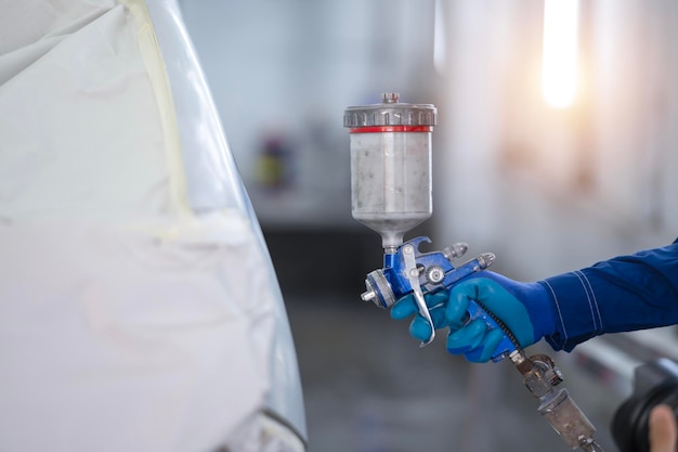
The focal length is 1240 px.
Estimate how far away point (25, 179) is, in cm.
108.9
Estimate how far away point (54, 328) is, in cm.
101.6
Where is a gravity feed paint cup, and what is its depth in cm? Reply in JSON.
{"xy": [391, 166], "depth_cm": 126.7}
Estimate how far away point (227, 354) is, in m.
1.005
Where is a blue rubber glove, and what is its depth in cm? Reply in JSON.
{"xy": [495, 299], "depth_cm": 137.4}
